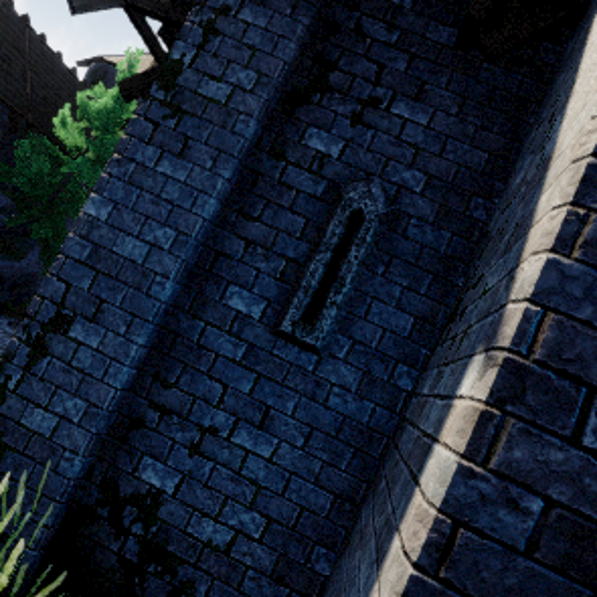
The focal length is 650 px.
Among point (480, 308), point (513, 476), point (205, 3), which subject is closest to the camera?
point (513, 476)

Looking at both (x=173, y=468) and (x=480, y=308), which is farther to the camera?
(x=173, y=468)

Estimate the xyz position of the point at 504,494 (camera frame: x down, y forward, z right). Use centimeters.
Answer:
(61, 204, 65)

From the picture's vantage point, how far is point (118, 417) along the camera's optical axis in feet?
17.3

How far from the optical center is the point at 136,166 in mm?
5329

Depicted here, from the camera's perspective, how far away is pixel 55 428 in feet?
16.7

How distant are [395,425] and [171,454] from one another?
5.89 ft

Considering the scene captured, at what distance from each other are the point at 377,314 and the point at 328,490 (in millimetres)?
1405

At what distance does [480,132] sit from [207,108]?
7.50 feet

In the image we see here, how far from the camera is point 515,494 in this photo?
6.69 ft

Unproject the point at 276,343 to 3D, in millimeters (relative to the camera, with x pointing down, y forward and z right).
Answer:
(349, 5221, -171)

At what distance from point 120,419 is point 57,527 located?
36.3 inches

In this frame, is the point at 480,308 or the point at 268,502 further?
the point at 268,502

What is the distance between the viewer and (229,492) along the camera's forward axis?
5096mm

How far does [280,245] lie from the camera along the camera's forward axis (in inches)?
210

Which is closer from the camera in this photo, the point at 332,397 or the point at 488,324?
the point at 488,324

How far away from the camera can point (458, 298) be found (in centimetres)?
472

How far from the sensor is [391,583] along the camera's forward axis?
217 cm

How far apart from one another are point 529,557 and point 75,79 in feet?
93.8

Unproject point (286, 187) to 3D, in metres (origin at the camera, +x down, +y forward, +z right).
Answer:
(-0.94, 5.40, -0.10)

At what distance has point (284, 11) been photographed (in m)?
5.40

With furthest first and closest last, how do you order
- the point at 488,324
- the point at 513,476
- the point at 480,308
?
1. the point at 480,308
2. the point at 488,324
3. the point at 513,476

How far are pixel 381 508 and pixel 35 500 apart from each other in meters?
2.62
